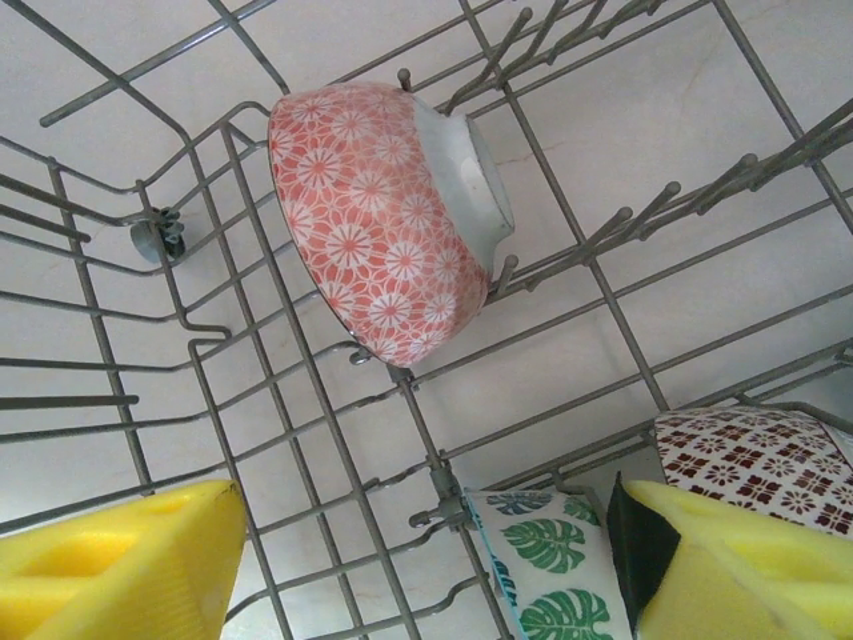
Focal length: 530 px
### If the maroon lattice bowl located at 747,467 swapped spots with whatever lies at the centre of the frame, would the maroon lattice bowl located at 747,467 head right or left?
left

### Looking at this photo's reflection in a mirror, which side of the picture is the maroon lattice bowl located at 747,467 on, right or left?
left

